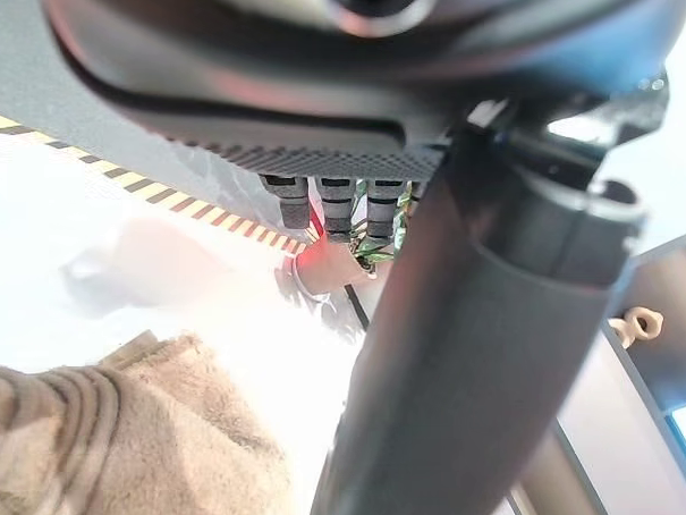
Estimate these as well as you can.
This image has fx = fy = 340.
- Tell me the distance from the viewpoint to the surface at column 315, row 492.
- 8.4 centimetres
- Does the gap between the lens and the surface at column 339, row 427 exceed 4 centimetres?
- yes
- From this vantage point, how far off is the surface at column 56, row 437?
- 11.6 centimetres
